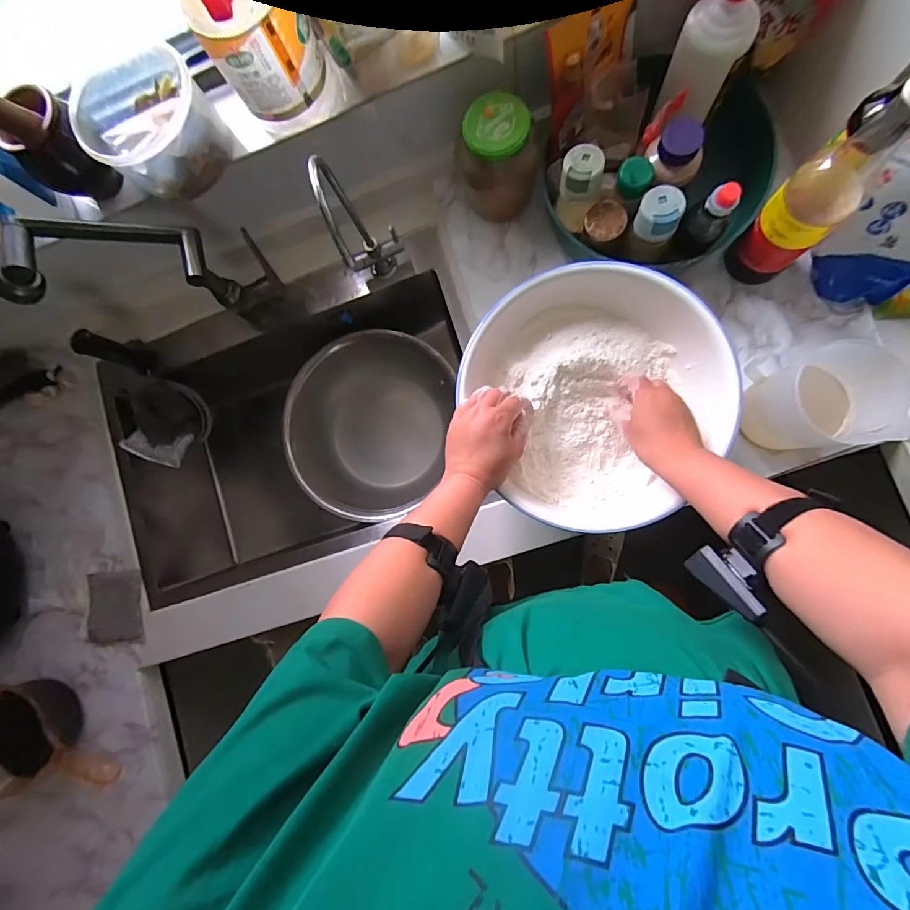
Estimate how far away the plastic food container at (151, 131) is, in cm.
50.7
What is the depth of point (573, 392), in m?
0.510
